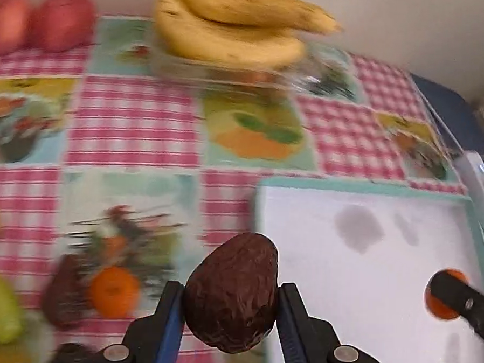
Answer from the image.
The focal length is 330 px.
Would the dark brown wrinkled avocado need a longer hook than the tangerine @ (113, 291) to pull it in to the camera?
no

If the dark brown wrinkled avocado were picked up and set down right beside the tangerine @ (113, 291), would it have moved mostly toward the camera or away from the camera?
away from the camera

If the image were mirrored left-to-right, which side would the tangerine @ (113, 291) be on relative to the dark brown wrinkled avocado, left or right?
right

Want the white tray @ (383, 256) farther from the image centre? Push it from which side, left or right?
left

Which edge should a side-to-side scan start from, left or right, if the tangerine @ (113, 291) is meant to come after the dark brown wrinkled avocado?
right

